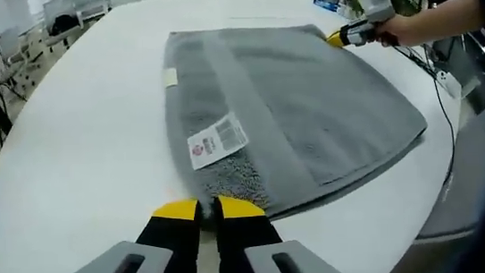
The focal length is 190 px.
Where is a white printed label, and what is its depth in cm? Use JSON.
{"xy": [218, 140], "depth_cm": 15.9}
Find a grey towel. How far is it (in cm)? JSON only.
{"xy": [294, 100], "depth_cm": 19.7}
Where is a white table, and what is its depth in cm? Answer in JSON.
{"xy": [88, 127], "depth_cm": 18.1}
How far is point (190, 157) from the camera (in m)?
0.150
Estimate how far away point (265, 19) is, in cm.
48.4
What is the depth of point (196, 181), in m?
0.134
